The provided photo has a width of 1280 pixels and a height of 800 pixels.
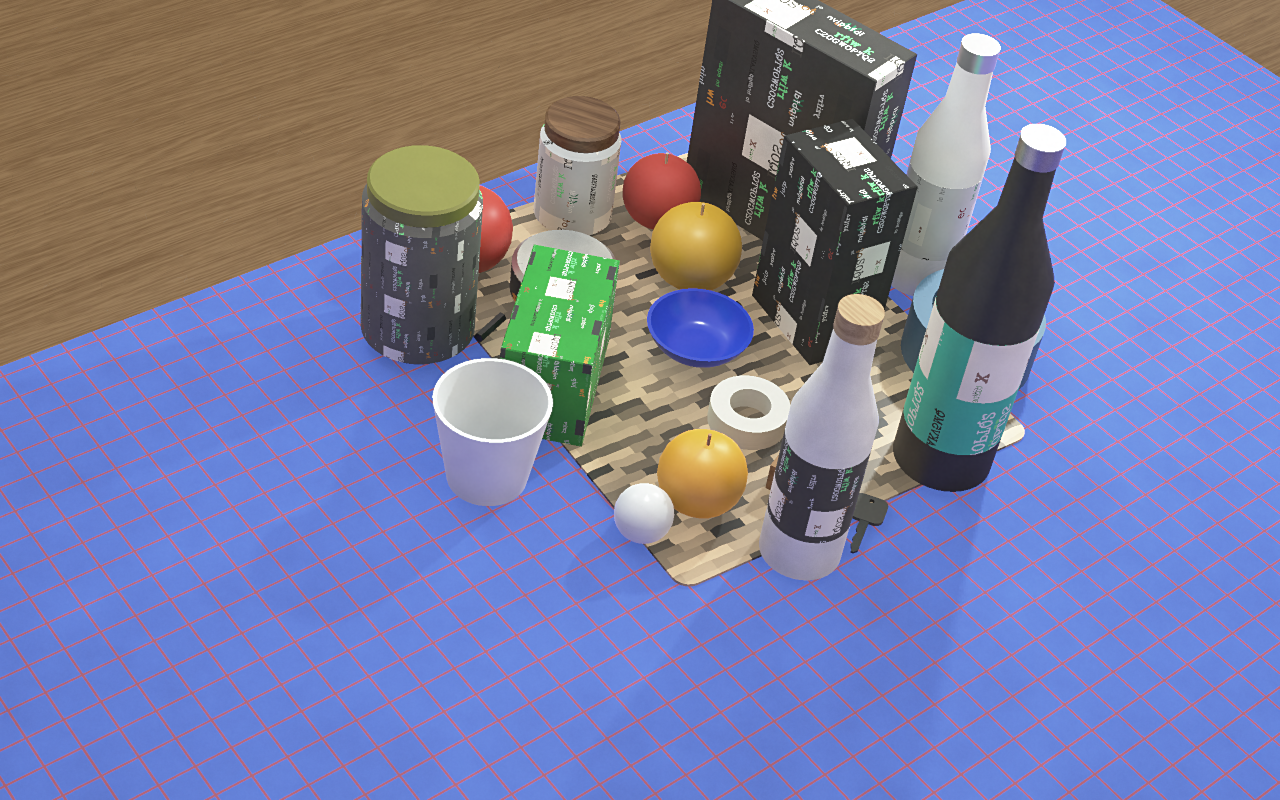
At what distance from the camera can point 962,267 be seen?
4.274 feet

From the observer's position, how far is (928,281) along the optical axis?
4.993 ft

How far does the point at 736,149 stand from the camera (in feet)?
5.176

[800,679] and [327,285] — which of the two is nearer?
[800,679]

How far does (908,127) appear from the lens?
1.758 m

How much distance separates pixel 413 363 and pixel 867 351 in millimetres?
396

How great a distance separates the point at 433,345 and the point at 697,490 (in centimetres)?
24.6

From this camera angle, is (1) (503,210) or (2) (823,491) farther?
(1) (503,210)

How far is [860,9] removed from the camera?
352.3cm

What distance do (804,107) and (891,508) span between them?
0.332 metres

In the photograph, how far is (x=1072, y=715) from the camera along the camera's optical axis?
4.226 feet

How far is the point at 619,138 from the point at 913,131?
0.341 m

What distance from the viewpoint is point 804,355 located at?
150.8cm

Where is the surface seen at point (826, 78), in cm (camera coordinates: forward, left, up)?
(147.4, -14.5, 25.0)

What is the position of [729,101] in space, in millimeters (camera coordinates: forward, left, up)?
(1556, -73, 245)

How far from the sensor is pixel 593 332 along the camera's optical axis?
138.0cm

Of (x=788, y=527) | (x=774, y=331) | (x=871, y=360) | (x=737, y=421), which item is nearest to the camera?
(x=871, y=360)
